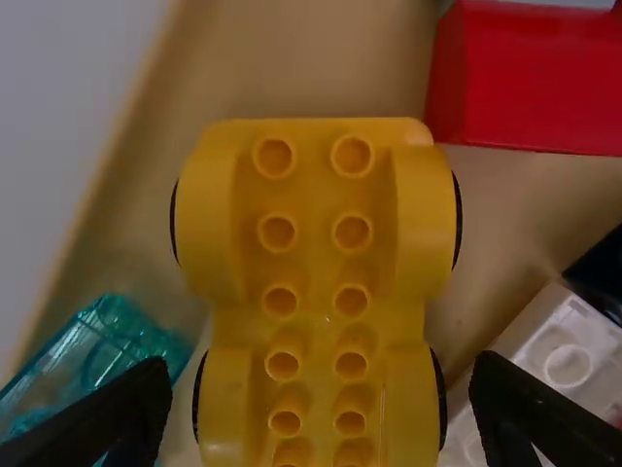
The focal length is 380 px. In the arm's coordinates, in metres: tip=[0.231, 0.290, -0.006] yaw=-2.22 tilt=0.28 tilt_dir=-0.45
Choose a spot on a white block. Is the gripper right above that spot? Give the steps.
White block: pixel (563, 359)
Where the gripper would land: (321, 374)
Error right in the image ≈ 0.064 m
Error up in the image ≈ 0.002 m
Image right, in the arm's axes = (cos(yaw), sin(yaw)) = (cos(-2.22), sin(-2.22)) = (-0.605, -0.797)
Image up, in the arm's axes = (-sin(yaw), cos(yaw)) = (0.797, -0.605)
Move = error right × image right + error up × image up = 0.064 × (-0.605, -0.797) + 0.002 × (0.797, -0.605) = (-0.037, -0.052) m
Target = tip + move = (0.231, 0.290) + (-0.037, -0.052) = (0.194, 0.238) m
Length of the move = √((-0.037)² + (-0.052)²) = 0.064 m
Lined up (within 0.02 m)? 0.064 ≥ 0.02, so no
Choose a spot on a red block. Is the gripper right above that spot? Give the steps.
Red block: pixel (534, 78)
Where the gripper would land: (321, 374)
Error right in the image ≈ 0.043 m
Error up in the image ≈ 0.068 m
Image right, in the arm's axes = (cos(yaw), sin(yaw)) = (cos(-2.22), sin(-2.22)) = (-0.605, -0.797)
Image up, in the arm's axes = (-sin(yaw), cos(yaw)) = (0.797, -0.605)
Move = error right × image right + error up × image up = 0.043 × (-0.605, -0.797) + 0.068 × (0.797, -0.605) = (0.028, -0.075) m
Target = tip + move = (0.231, 0.290) + (0.028, -0.075) = (0.259, 0.215) m
Length of the move = √(0.028² + (-0.075)²) = 0.080 m
Lined up (within 0.02 m)? 0.080 ≥ 0.02, so no
